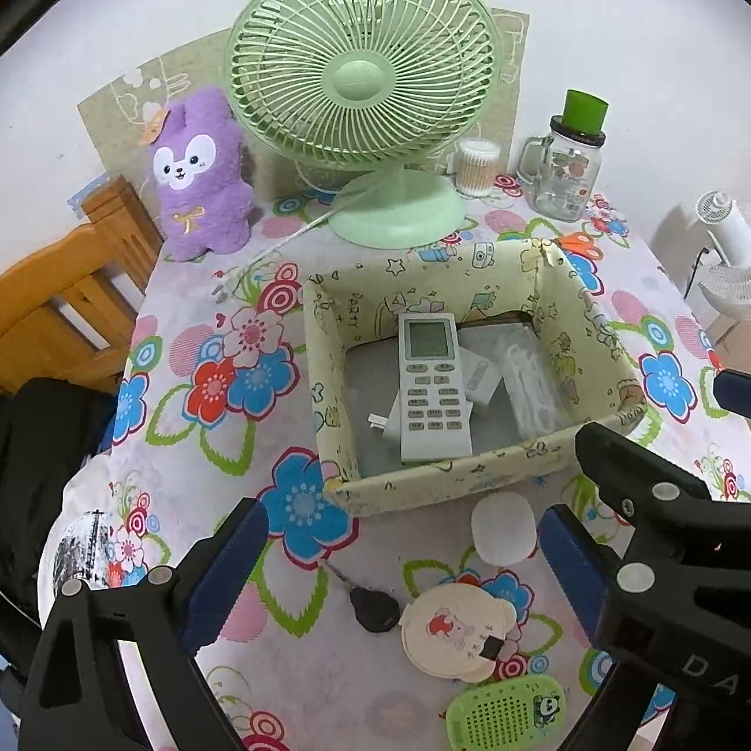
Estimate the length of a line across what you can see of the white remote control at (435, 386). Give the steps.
Physical span ≈ 4.4 cm
Opposite edges: (400, 388), (465, 386)
Span in the image = √((465 − 400)² + (388 − 386)²) = 65 px
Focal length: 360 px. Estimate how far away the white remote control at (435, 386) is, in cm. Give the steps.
Depth = focal length × physical span / span in the image = 360 × 4.4 / 65 = 24.4 cm
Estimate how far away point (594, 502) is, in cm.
25.4
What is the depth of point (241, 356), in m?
0.322
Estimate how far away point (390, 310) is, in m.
0.268
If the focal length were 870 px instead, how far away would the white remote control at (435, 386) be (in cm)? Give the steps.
Depth = focal length × physical span / span in the image = 870 × 4.4 / 65 = 58.9 cm
